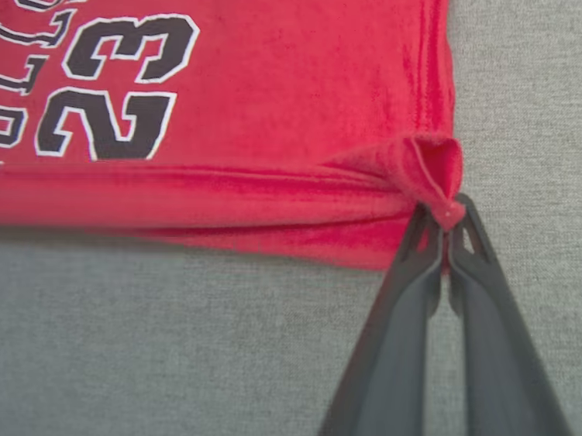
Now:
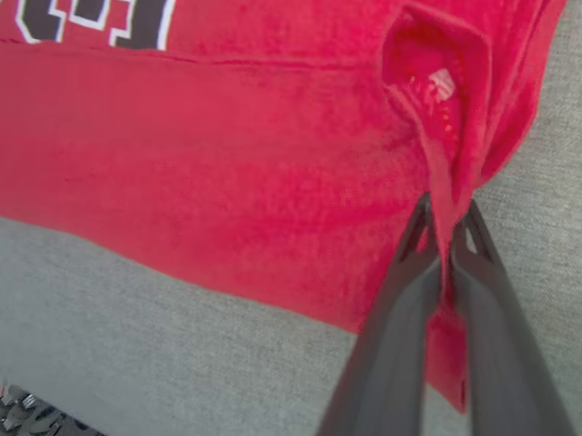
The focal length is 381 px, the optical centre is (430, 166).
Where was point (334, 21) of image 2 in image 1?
[310, 23]
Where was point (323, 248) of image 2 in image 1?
[311, 157]
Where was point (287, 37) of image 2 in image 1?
[279, 36]
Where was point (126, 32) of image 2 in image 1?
[158, 57]
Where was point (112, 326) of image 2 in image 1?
[112, 293]
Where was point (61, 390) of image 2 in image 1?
[38, 394]
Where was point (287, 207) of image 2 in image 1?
[283, 135]
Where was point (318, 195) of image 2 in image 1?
[305, 121]
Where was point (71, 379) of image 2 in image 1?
[53, 375]
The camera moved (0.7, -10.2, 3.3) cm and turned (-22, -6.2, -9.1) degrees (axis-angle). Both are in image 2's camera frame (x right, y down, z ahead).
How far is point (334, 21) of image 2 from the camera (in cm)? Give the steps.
Same point in image 1: (310, 23)
Lens distortion: small
Corrected for the turn = (310, 23) rotated by (22, 6.2, 9.1) degrees = (371, -196)
Disparity in y = -196 - 21 = -217 px
Pixels from centre = -196 - 166 = -362 px
Depth = (focal length · move down - pixels from centre · move ahead) / disparity = (381 · (-10.2) - (-362) · 3.3) / (-217) = (-3886.2 - (-1194.6)) / (-217) = -2691.6 / (-217) = 12.4 cm
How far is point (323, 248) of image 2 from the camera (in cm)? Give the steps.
Same point in image 1: (311, 157)
Lens distortion: small
Corrected for the turn = (311, 157) rotated by (22, 6.2, 9.1) degrees = (361, -13)
Disparity in y = -13 - 248 = -261 px
Pixels from centre = -13 - 166 = -179 px
Depth = (focal length · move down - pixels from centre · move ahead) / disparity = (381 · (-10.2) - (-179) · 3.3) / (-261) = (-3886.2 - (-590.7)) / (-261) = -3295.5 / (-261) = 12.6 cm
